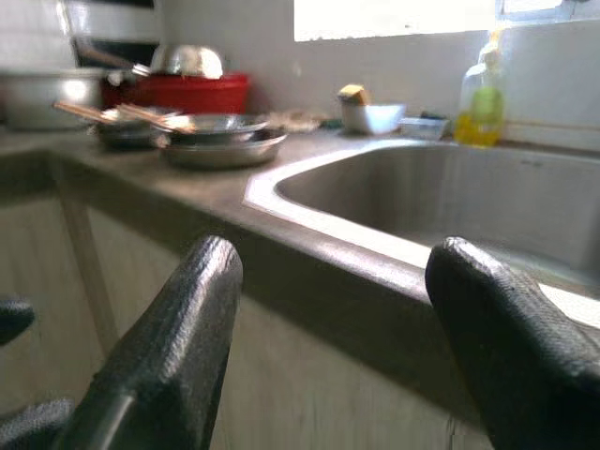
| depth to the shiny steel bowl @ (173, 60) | 87.0 cm |
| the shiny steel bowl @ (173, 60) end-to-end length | 16.2 cm |
